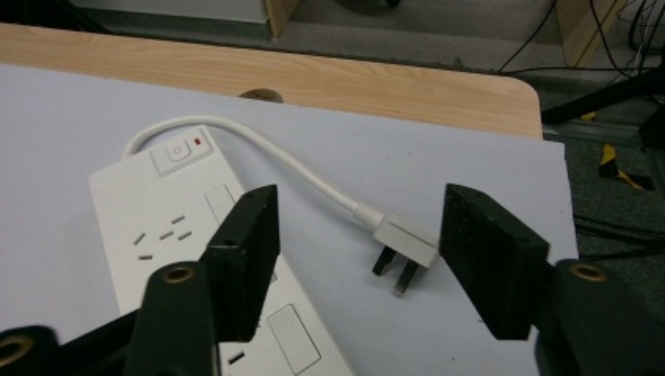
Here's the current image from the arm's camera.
distance camera point (403, 46)
No need to be exact. Spell it out.
=> Fifty-four inches.
How far is the white plug at pixel (403, 243) from where the picture was taken? No need to be exact. Spell it out.
=> Seven inches.
What's the range from the camera to the white power strip at pixel (156, 212)? No need to be exact. Spell it out.
=> Eight inches.
Which is at a greater distance from the camera, point (294, 342) or point (337, 285)?
=> Point (337, 285).
How far does the camera sit from point (546, 199)? No need to be exact. Spell it out.
=> Nine inches.
